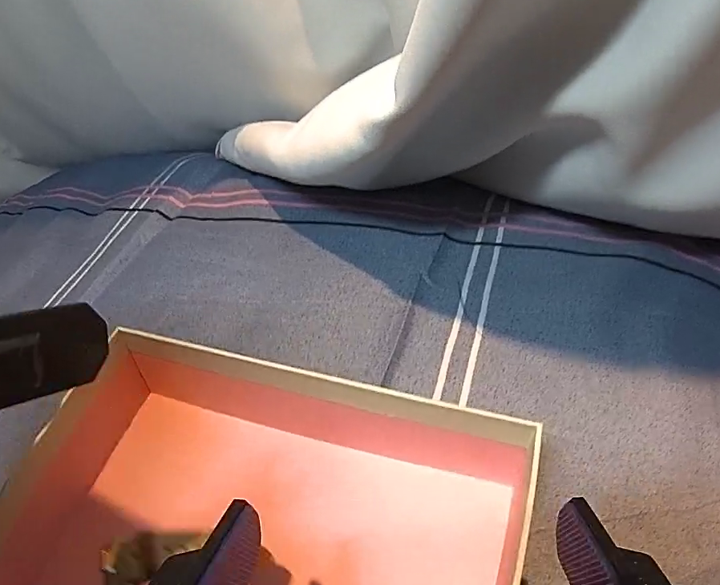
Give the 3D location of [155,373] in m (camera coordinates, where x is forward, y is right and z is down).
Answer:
(0.238, -0.107, 0.039)

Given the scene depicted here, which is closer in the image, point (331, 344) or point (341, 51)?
point (331, 344)

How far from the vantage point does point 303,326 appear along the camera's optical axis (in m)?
0.283

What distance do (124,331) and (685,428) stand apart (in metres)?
0.281

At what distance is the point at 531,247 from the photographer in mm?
311

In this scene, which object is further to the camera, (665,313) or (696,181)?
(665,313)

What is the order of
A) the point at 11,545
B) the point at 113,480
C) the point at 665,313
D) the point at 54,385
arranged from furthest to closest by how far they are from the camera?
the point at 665,313 > the point at 113,480 > the point at 11,545 > the point at 54,385

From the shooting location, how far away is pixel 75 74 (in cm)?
38.4

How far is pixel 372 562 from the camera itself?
17.9 cm

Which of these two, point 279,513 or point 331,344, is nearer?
point 279,513

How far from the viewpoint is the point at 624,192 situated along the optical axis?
0.798 feet

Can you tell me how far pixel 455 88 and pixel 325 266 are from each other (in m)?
0.149

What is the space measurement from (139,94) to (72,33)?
0.098 meters

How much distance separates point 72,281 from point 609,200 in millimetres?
396

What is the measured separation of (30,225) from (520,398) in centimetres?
51.3

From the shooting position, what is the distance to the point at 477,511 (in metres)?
0.191

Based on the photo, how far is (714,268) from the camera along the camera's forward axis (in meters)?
0.278

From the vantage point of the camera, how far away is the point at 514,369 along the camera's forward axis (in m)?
0.246

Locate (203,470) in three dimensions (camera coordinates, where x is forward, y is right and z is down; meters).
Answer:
(0.216, -0.076, 0.082)

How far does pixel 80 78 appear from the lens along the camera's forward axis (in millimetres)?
389

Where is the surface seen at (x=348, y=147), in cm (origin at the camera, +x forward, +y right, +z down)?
(24.3, -0.7, -7.4)

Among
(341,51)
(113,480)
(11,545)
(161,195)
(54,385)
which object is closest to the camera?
(54,385)

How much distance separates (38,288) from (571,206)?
42.2 cm
